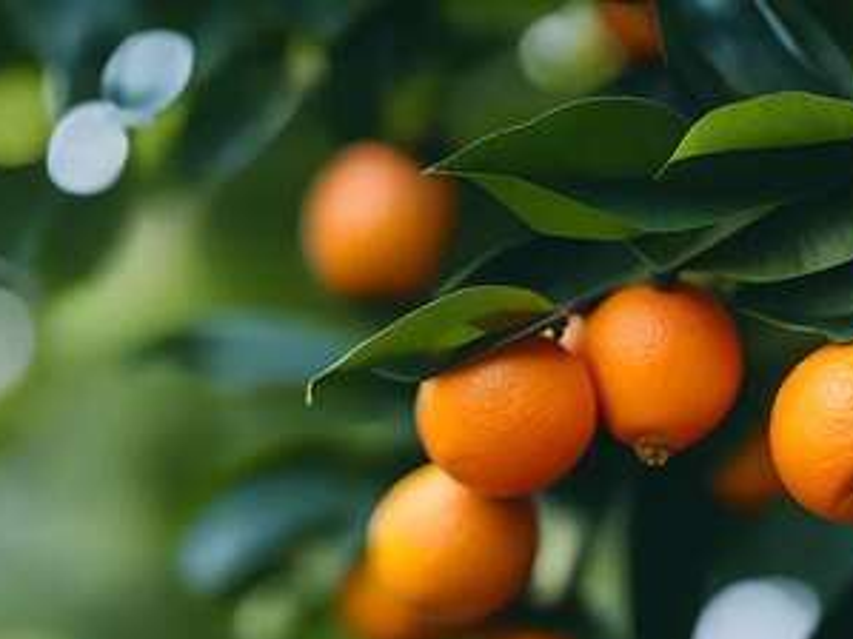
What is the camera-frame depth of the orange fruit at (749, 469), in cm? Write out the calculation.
Opposite edges: (748, 438), (770, 506)
Physical size parallel to the image plane ≈ 2.4 cm
Apparent size = sqrt((770 - 748)^2 + (506 - 438)^2) = 71 px
Focal length ≈ 3920 px
Distance = focal length * physical size / apparent size = 3920 * 2.4 / 71 = 132.5 cm
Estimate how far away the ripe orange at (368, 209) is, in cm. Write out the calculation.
Opposite edges: (377, 140), (377, 299)
Physical size parallel to the image plane ≈ 5.5 cm
Apparent size = 299 - 140 = 159 px
Distance = focal length * physical size / apparent size = 3920 * 5.5 / 159 = 135.6 cm
